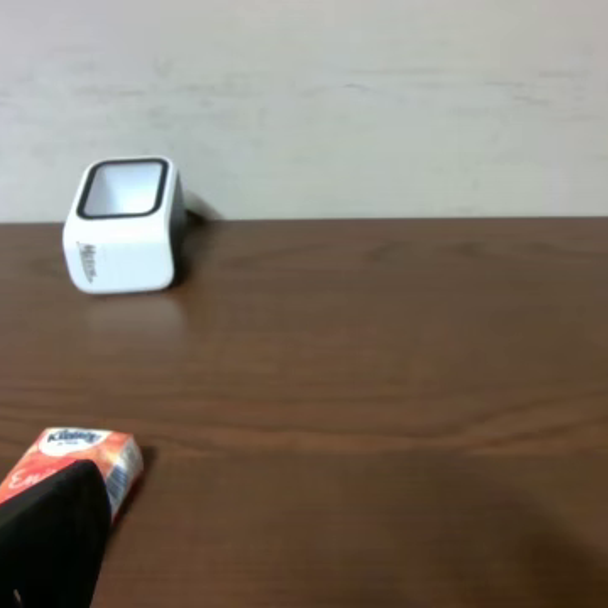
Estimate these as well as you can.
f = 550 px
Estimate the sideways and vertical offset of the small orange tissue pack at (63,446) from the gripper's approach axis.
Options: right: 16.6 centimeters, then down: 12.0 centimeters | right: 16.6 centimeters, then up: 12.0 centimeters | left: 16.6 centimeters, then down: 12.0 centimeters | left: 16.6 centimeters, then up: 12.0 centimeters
left: 16.6 centimeters, then down: 12.0 centimeters

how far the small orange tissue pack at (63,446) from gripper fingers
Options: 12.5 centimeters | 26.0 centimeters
26.0 centimeters

